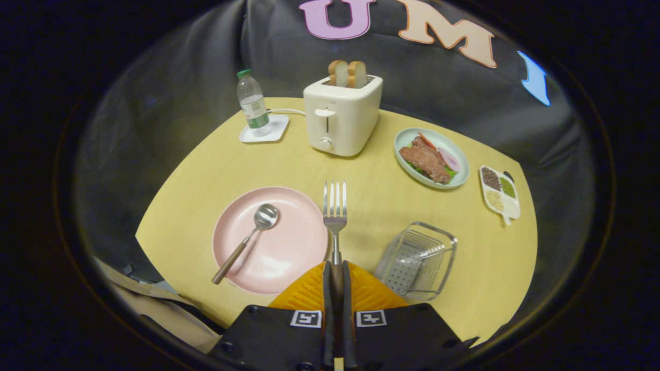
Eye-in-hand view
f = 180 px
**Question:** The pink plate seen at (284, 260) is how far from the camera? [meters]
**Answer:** ~0.260 meters.

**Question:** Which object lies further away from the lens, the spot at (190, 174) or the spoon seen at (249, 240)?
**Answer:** The spot at (190, 174).

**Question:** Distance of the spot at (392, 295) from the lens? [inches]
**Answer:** ~3.1 inches.

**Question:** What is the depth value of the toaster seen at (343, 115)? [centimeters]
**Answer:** ~29.6 centimeters.

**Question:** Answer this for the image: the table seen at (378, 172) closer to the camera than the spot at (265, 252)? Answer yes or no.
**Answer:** No.

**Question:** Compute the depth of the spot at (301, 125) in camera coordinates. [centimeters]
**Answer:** ~48.9 centimeters.

